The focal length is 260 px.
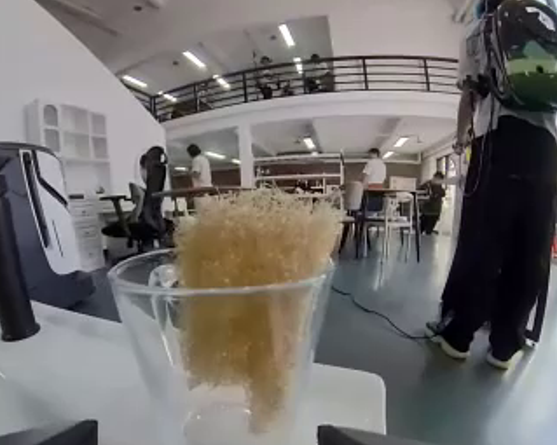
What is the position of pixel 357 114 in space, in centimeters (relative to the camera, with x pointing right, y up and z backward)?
(164.0, 222.2, -562.5)

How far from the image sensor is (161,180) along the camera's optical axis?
2.360 meters

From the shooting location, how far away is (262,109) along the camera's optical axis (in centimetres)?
590.3

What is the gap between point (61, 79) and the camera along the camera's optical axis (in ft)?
7.984

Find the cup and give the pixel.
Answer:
[229, 363]

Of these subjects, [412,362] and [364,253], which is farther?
[364,253]

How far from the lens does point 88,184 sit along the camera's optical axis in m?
2.690

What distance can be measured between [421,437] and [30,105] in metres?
3.792

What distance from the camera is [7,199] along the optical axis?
0.186 m

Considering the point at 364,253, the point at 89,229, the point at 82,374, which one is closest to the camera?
the point at 82,374

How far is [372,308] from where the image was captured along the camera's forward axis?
1.549 meters

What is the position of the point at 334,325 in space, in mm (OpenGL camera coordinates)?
(302, -507, -1306)

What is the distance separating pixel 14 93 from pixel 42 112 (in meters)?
0.382

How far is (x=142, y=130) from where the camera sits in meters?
3.887

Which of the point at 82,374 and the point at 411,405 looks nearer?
the point at 82,374

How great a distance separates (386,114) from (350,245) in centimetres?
342.9

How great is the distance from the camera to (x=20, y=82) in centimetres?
190.3

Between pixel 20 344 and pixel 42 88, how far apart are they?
346.7 cm
